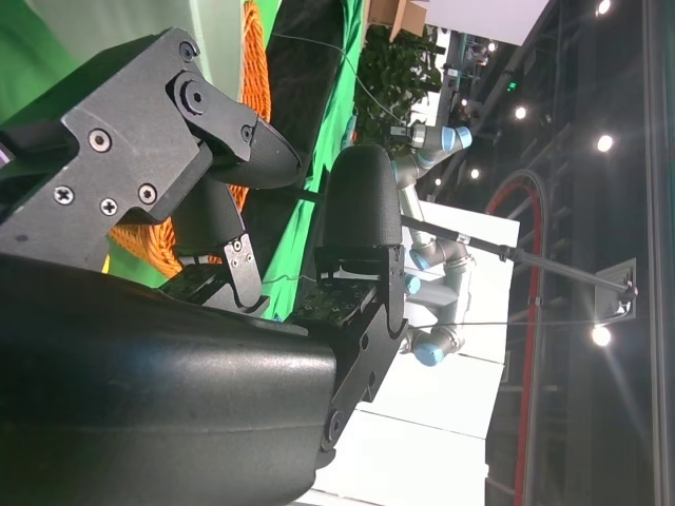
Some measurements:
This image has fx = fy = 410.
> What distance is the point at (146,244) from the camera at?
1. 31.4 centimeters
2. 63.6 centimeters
1. 31.4 centimeters
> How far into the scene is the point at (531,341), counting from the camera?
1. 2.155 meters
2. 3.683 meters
2. 3.683 meters
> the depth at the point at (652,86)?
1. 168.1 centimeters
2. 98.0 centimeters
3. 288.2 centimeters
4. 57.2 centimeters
3. 288.2 centimeters
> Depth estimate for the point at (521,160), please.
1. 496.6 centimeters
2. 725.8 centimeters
1. 496.6 centimeters
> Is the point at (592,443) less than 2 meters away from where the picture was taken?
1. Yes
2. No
2. No
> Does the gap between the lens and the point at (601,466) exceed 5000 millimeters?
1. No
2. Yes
1. No
